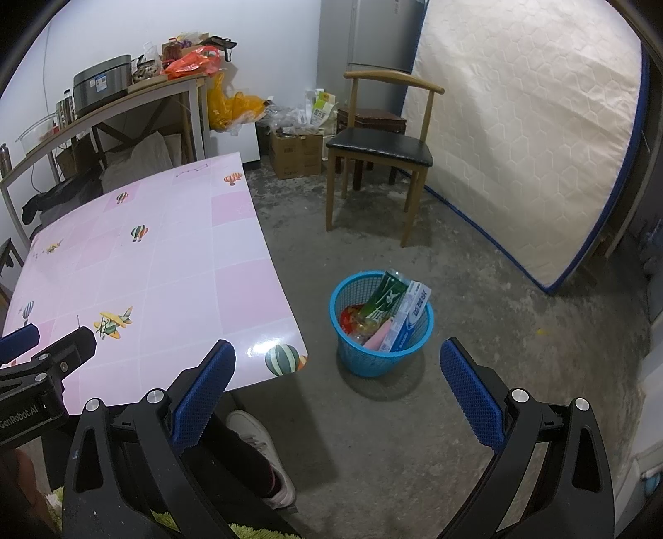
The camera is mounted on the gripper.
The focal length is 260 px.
the surface at 495,343 distance to camera (millimetres):
757
nearer item, the blue-and-white box at 410,319 vs the wooden chair at 377,149:
blue-and-white box
camera range to the white shoe at 264,449 (millimetres):
450
estimated depth of the surface at 508,356 (millimetres):
717
the surface at 124,264 depth estimate (millimetres):
273
which farther the mattress at 518,137 or the green packet at 383,299:
mattress
the surface at 149,270 camera range (millimetres):
268
estimated 3D distance, the blue-and-white box at 410,319 to the white shoe at 264,449 (millimetres):
454
